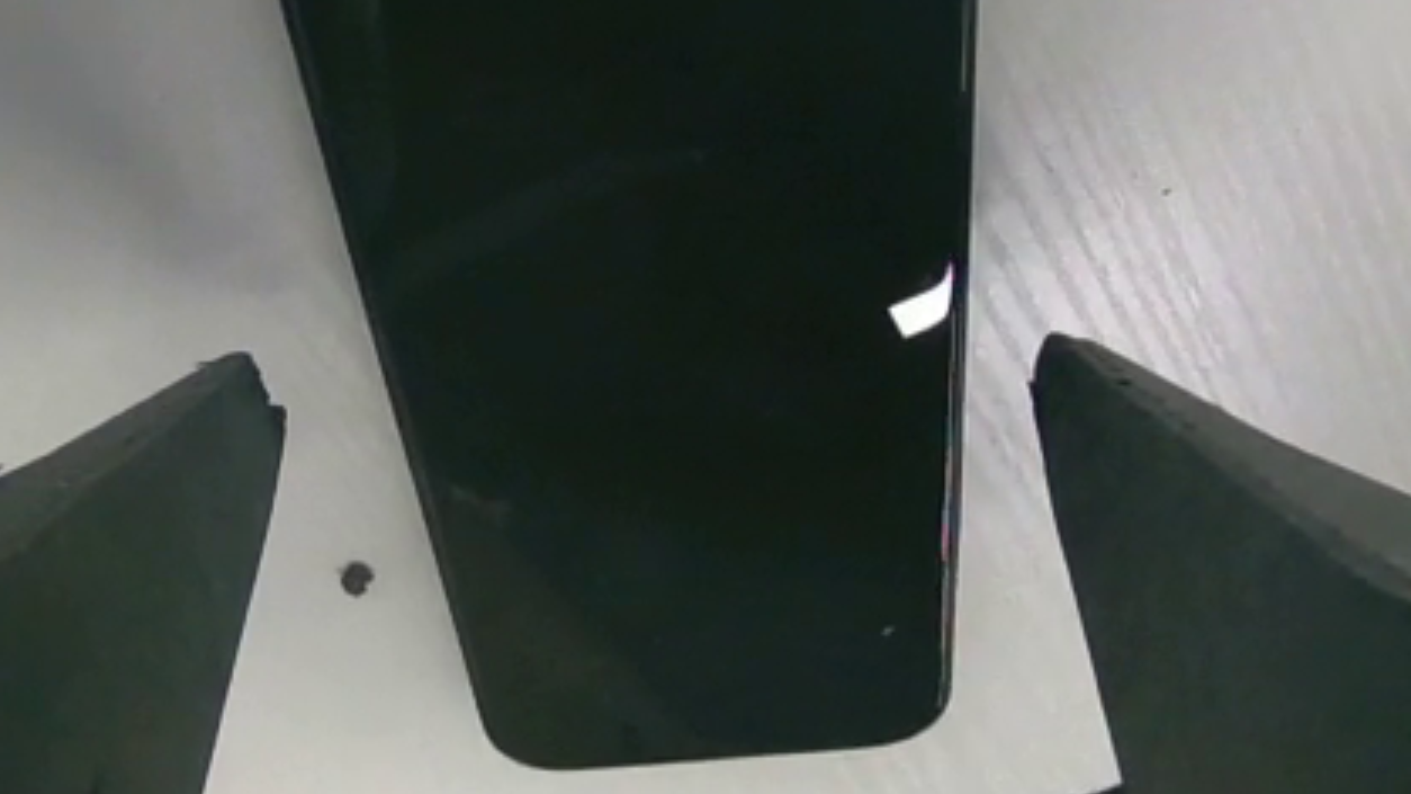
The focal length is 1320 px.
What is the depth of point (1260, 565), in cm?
9.4
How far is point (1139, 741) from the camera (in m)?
0.119
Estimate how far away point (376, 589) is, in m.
0.189
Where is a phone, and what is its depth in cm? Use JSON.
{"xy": [639, 62], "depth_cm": 13.8}
